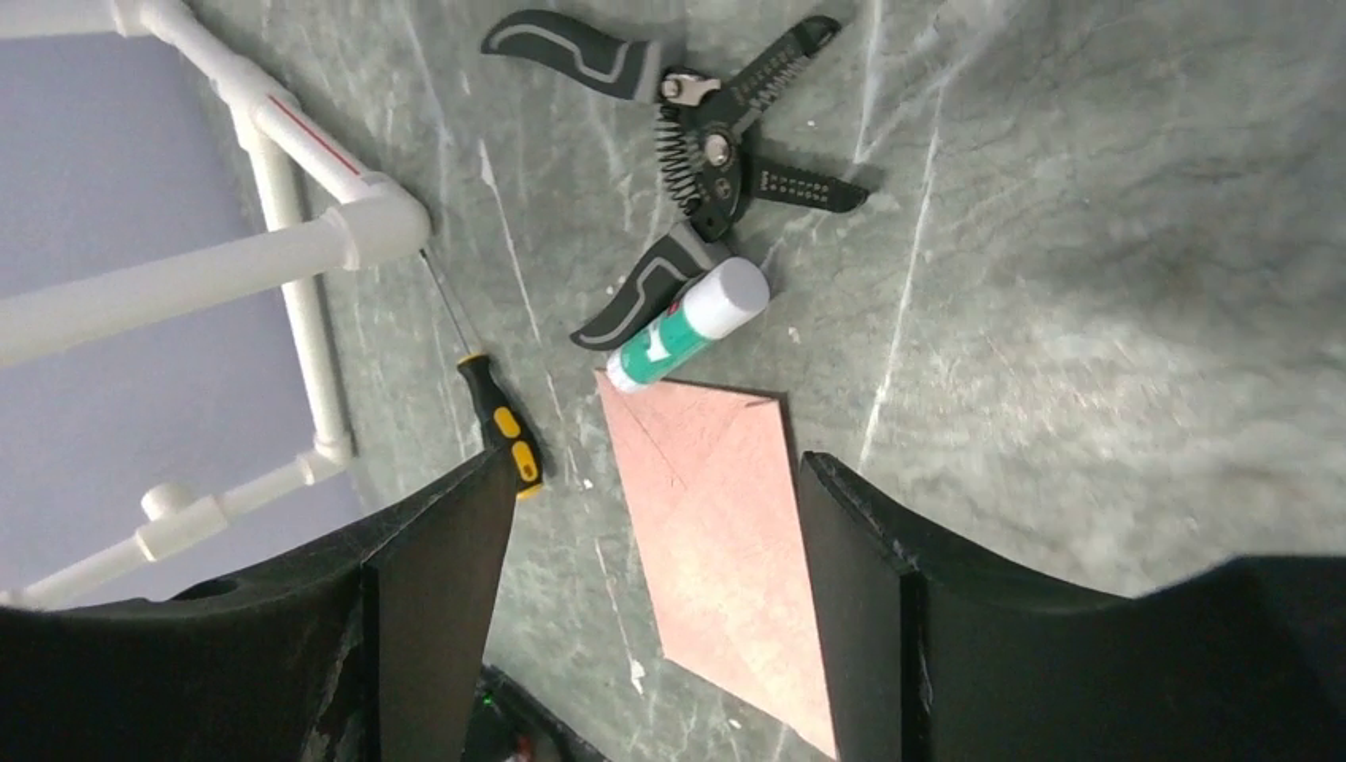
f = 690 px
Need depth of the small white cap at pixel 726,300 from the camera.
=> 21 centimeters
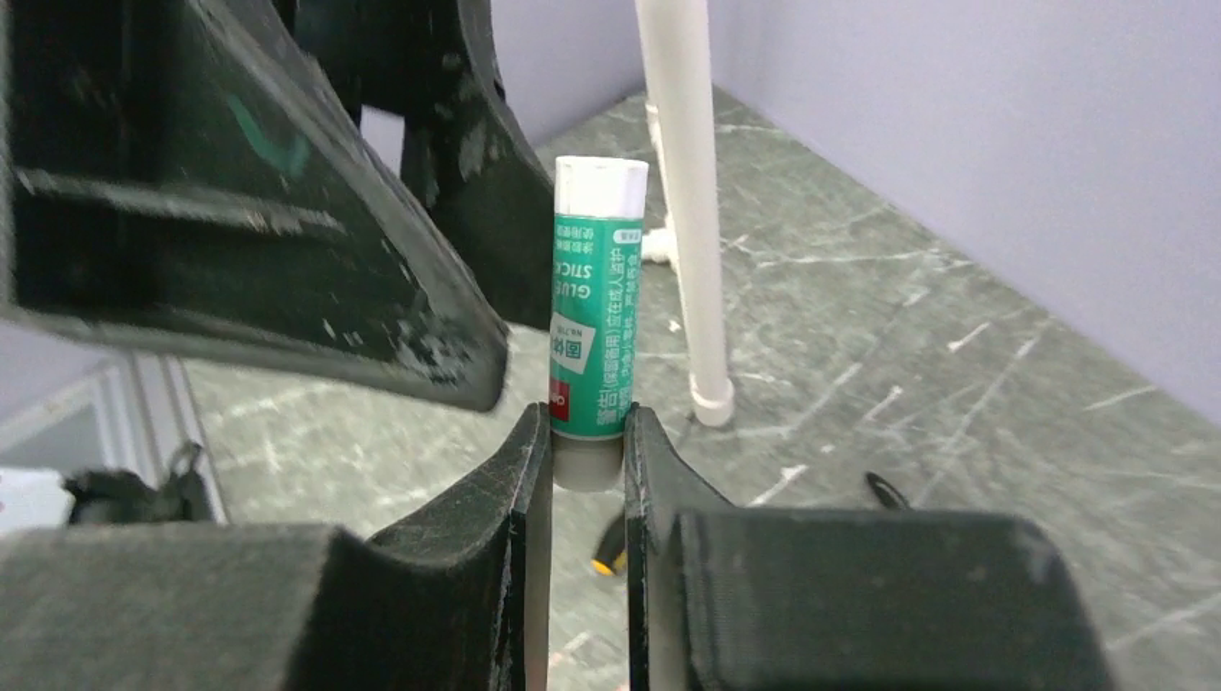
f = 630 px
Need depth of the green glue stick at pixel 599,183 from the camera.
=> 12 centimeters
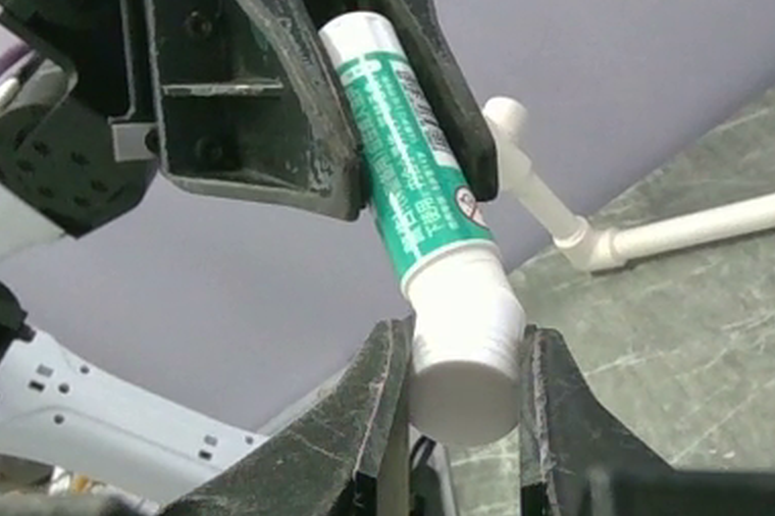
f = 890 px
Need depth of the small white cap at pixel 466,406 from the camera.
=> 14 centimeters
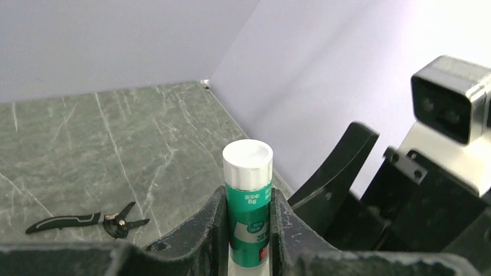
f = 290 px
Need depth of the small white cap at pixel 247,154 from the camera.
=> 11 centimeters
